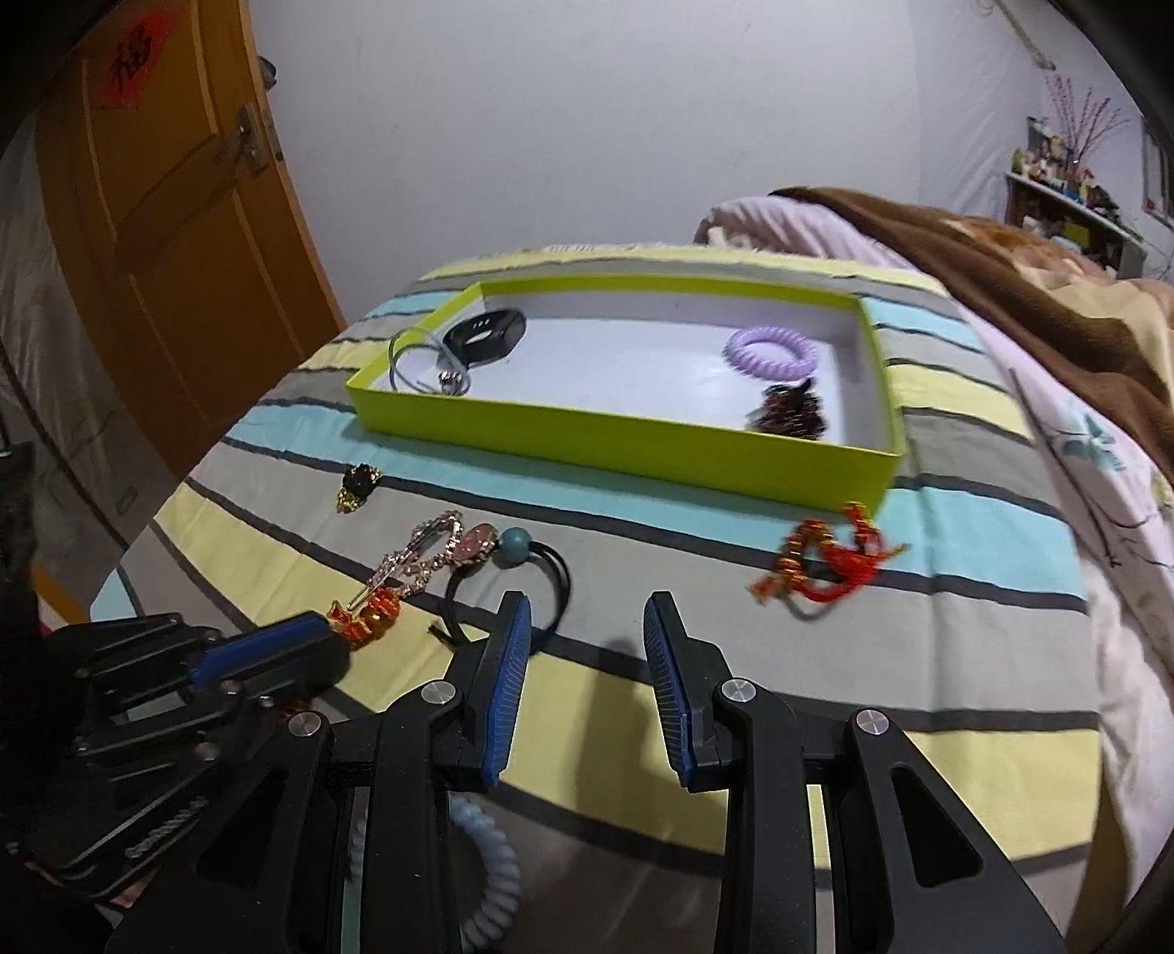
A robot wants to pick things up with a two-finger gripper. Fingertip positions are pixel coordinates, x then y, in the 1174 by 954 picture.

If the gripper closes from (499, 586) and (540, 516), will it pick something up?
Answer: Yes

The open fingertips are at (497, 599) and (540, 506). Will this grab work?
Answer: Yes

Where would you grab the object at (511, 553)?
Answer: [[496, 612], [542, 495]]

